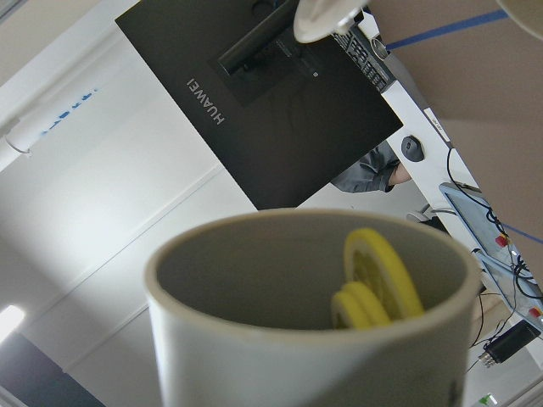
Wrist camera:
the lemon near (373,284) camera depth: 0.114 m
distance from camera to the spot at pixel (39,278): 2.595 m
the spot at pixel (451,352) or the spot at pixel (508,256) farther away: The spot at pixel (508,256)
